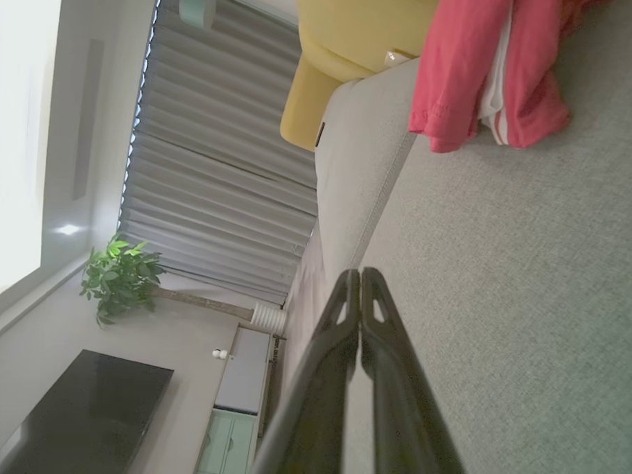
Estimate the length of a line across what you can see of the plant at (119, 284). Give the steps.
Real size ≈ 77.8 cm
Edge pixels: (110, 324), (130, 243)
Size in pixels = √((130 − 110)² + (324 − 243)²) = 83 px
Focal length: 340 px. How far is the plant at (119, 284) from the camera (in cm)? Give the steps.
Depth = focal length × real size / size in pixels = 340 × 77.8 / 83 = 318.7 cm
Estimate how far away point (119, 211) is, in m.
3.775
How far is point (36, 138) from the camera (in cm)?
262.5
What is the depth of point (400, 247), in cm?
32.8
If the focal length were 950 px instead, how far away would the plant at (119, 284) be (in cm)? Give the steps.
Depth = focal length × real size / size in pixels = 950 × 77.8 / 83 = 890.5 cm
